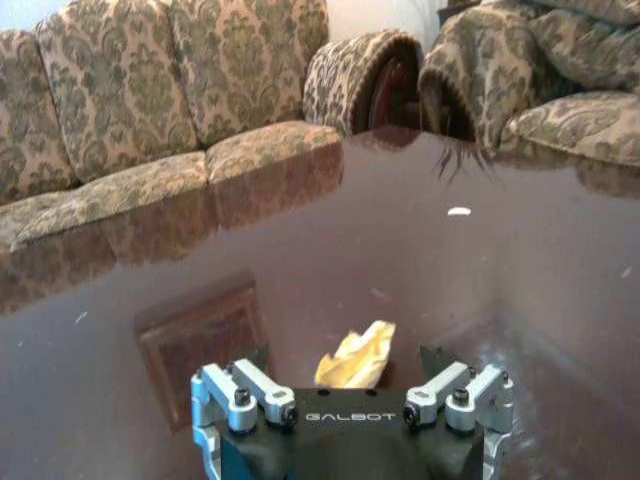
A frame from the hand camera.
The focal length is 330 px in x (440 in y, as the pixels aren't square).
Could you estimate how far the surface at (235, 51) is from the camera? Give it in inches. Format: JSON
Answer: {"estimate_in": 60.3}
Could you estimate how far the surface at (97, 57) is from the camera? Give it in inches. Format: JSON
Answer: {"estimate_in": 55.3}
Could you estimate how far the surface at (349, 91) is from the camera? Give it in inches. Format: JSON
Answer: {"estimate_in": 46.8}
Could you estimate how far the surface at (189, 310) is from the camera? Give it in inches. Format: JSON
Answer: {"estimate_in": 13.0}
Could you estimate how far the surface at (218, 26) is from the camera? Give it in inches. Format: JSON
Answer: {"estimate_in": 59.3}
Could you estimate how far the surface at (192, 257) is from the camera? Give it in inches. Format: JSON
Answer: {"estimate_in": 17.1}
